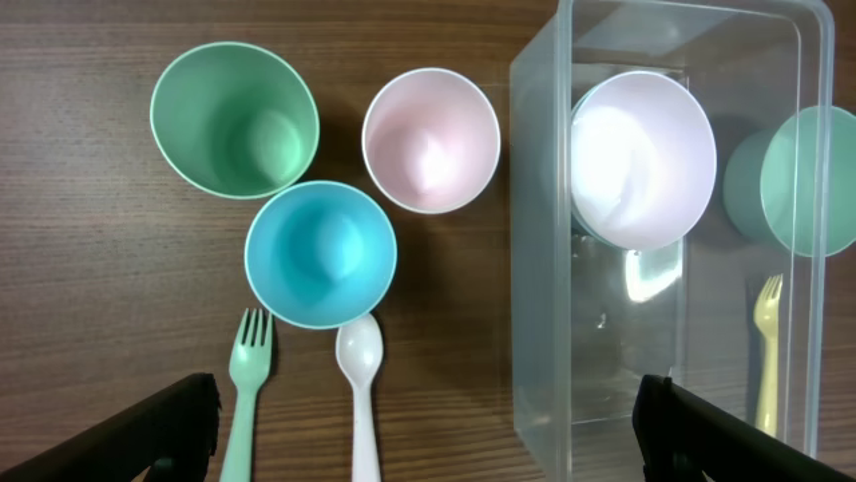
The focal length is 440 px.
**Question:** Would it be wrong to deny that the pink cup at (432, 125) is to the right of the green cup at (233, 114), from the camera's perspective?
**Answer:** Yes.

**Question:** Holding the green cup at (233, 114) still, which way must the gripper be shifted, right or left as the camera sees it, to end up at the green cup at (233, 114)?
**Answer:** Left.

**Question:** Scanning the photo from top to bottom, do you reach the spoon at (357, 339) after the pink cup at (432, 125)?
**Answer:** Yes.

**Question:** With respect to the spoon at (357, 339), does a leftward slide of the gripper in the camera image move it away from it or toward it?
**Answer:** Toward it.

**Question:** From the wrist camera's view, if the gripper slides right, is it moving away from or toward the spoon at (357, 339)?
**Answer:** Away from.

